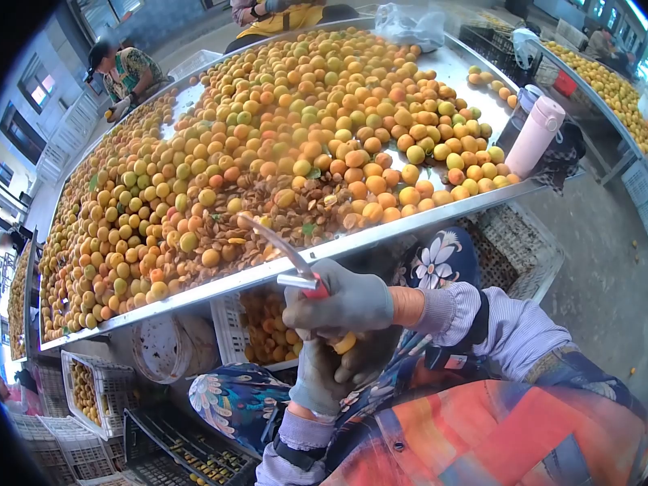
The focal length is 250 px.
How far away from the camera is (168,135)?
72.6cm

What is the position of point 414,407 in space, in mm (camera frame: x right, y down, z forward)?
(103, 194, 232)

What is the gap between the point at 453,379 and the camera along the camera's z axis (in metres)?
0.304

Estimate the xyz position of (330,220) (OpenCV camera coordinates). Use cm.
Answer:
(1.2, -4.1, 45.3)

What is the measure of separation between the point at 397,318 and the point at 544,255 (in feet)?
2.245

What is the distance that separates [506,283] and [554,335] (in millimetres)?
675

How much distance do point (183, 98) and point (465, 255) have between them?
3.797 feet

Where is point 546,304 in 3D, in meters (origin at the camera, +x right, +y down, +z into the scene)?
(0.832, 0.229, 0.634)

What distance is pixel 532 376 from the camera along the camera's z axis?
0.516 feet

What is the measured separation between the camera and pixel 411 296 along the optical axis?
0.245 meters

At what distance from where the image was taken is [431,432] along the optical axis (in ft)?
0.676

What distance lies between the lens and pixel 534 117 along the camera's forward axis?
11.26 inches

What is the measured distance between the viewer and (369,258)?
83.9 centimetres

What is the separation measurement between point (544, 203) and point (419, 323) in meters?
1.111

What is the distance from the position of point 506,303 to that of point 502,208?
1.801 ft

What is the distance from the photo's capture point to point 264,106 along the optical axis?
23.16 inches

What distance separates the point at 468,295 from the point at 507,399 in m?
0.129

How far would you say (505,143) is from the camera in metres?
0.425
